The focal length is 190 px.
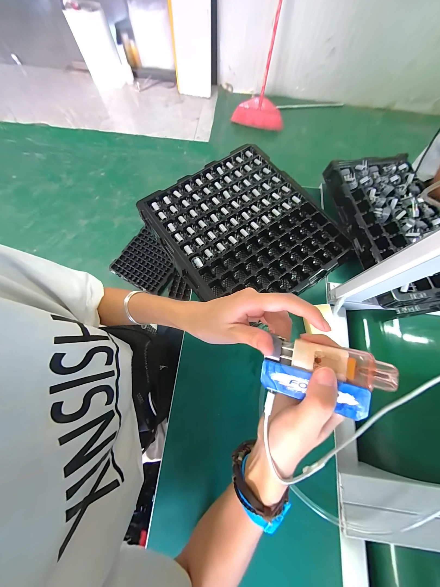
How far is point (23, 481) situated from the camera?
15.3 centimetres

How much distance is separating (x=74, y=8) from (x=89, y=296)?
270.6 cm

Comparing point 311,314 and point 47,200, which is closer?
point 311,314

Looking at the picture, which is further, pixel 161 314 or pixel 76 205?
pixel 76 205

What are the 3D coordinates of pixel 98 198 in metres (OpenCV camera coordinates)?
(-0.907, -0.705, 1.430)

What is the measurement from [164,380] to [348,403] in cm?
36.1

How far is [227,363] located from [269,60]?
208.5 centimetres

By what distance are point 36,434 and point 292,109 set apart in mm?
2510

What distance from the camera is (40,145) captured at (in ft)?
5.38

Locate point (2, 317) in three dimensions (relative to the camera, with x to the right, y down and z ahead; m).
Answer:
(-0.197, 0.022, 0.175)

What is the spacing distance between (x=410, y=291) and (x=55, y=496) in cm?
55.4

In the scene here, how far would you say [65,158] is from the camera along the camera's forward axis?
5.290 feet

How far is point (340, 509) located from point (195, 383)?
0.30m

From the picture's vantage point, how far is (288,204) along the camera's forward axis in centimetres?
46.6

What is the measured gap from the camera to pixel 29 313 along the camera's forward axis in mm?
196

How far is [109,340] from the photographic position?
0.28 meters

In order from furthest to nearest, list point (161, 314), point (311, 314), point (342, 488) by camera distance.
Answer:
point (342, 488) > point (161, 314) > point (311, 314)

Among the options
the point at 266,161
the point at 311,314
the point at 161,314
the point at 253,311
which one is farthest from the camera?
the point at 266,161

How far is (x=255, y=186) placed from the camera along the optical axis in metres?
0.48

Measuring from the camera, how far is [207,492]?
31.3 centimetres

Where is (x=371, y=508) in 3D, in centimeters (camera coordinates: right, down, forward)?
(24.3, 34.3, 30.7)

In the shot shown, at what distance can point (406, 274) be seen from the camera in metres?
0.28

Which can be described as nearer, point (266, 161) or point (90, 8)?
point (266, 161)
